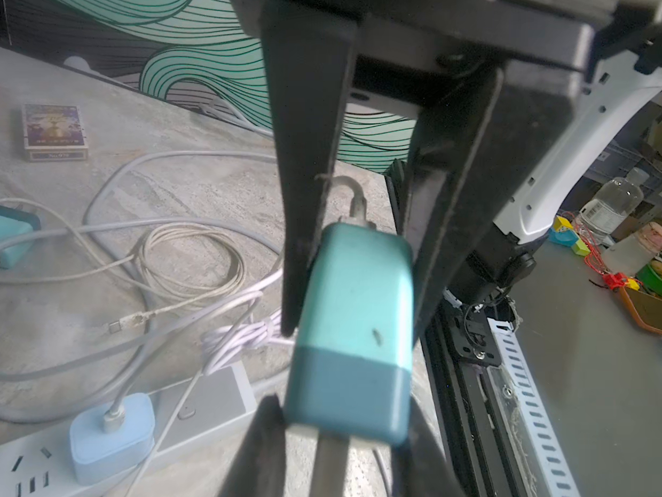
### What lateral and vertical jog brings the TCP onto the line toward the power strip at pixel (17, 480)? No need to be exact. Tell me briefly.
The offset is 0.19 meters to the left and 0.15 meters down.

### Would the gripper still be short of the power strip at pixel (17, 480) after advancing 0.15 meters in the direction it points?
No

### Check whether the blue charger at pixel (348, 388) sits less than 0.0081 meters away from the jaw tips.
No

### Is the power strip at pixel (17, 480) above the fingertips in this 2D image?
No.

